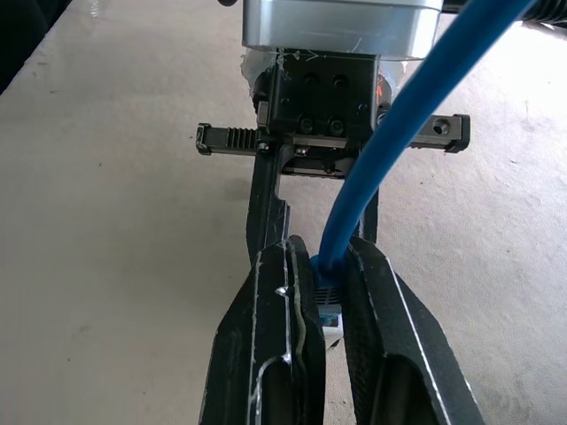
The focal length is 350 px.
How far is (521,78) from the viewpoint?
0.234m

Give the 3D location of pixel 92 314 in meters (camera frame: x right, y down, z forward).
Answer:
(-0.072, 0.039, 0.133)

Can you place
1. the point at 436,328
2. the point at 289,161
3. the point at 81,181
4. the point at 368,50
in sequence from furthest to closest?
the point at 81,181
the point at 289,161
the point at 368,50
the point at 436,328

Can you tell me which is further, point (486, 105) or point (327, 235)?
point (486, 105)

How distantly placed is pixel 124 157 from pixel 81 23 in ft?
0.482

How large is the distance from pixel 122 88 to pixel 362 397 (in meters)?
0.216

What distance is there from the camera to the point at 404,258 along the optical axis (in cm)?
15.3

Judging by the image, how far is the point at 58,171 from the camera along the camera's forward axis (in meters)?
0.175

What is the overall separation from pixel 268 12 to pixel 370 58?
0.031 meters

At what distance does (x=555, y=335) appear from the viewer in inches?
5.29

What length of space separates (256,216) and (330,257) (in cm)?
4.8

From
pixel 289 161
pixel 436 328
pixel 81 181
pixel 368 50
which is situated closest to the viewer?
pixel 436 328

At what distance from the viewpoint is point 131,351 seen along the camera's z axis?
127 mm

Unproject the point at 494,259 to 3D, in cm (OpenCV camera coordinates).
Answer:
(9.6, 2.1, 15.5)

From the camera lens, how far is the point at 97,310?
0.441 feet

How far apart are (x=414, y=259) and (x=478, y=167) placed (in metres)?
0.075

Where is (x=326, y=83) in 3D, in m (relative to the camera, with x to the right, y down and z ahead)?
(0.014, -0.039, 0.105)

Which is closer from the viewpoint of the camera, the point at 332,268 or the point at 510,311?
the point at 332,268

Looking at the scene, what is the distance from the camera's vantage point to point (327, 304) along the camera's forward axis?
0.282 ft

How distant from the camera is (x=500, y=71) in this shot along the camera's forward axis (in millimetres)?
238

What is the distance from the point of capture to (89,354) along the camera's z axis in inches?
4.95

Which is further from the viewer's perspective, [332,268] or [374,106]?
[374,106]

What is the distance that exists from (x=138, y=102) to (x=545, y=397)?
23.5 cm
